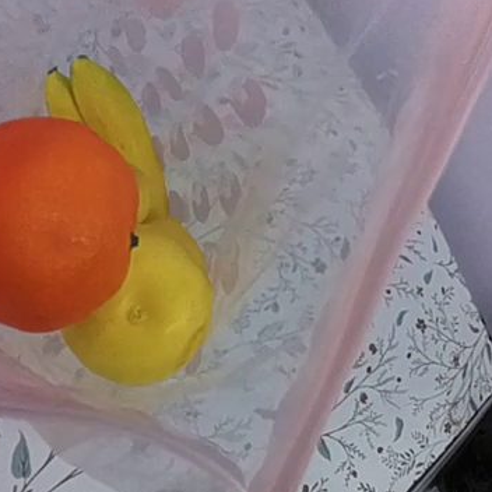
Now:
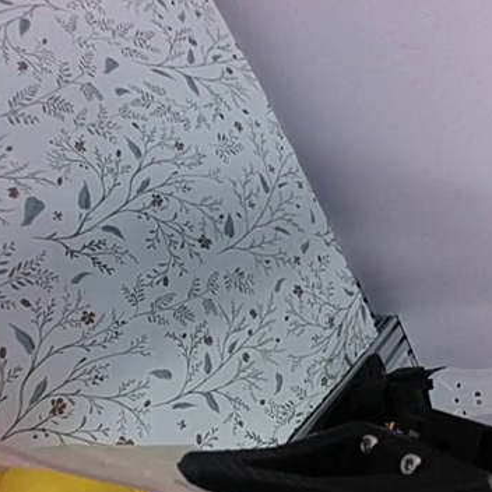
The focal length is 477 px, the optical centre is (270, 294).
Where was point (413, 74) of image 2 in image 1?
out of view
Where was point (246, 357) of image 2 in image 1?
[364, 397]
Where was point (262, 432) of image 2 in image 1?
[377, 484]
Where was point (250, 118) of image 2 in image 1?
[365, 136]
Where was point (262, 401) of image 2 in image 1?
[379, 449]
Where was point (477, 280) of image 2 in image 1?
out of view
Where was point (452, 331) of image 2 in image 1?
out of view
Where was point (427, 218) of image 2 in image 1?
out of view
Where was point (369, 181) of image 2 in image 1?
out of view
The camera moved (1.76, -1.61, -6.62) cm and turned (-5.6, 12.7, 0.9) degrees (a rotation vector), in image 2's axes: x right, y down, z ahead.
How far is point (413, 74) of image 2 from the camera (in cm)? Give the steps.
Same point in image 1: out of view, so can't triangulate
Depth by eye ≈ 64.2 cm
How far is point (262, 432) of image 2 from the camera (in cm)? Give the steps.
Same point in image 1: (377, 484)
Lens distortion: too large to triangulate
Depth by eye ≈ 53.7 cm
